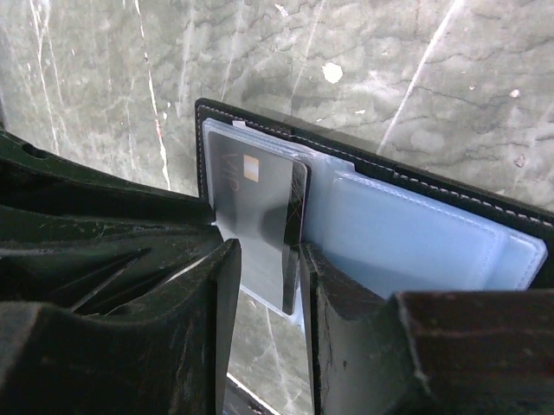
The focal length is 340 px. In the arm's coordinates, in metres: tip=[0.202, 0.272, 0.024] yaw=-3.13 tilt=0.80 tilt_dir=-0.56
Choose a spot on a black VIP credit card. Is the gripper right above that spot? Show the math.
Black VIP credit card: at (256, 186)
Where the gripper would land: (285, 237)
Error right in the image ≈ -0.016 m
Error up in the image ≈ 0.021 m
Image right, in the arm's axes = (cos(yaw), sin(yaw)) = (cos(-3.13), sin(-3.13)) = (-1.000, -0.012)
Image up, in the arm's axes = (-sin(yaw), cos(yaw)) = (0.012, -1.000)
Move = error right · image right + error up · image up = -0.016 · (-1.000, -0.012) + 0.021 · (0.012, -1.000) = (0.016, -0.021) m
Target = tip + move = (0.202, 0.272) + (0.016, -0.021) = (0.218, 0.251) m
Length of the move = √(0.016² + (-0.021)²) = 0.026 m
Lined up (within 0.02 m)? 0.026 ≥ 0.02, so no
